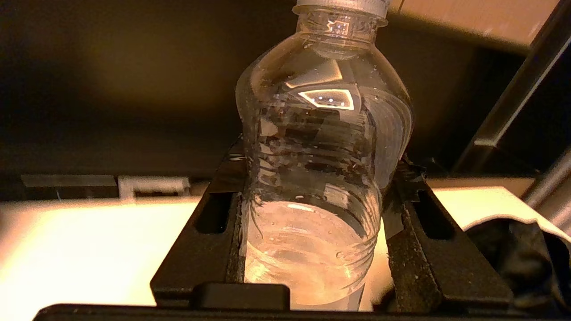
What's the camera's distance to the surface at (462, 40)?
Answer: It's 44.4 cm away.
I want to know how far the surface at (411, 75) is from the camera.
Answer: 46.2 cm, roughly.
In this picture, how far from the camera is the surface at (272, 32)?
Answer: Around 35.8 cm.
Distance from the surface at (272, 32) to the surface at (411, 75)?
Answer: Roughly 24.4 cm in a straight line.
